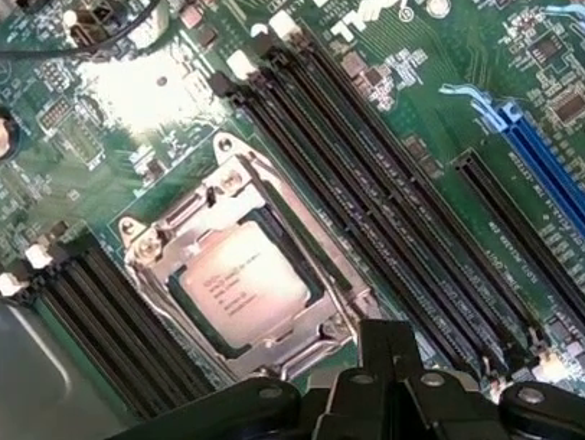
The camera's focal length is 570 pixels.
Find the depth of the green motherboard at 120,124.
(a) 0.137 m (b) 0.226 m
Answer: b
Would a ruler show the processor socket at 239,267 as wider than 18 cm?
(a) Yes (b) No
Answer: b
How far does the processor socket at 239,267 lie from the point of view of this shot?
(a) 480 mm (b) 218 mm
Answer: b
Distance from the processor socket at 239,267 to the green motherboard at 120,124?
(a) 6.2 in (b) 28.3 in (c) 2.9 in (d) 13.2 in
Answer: c
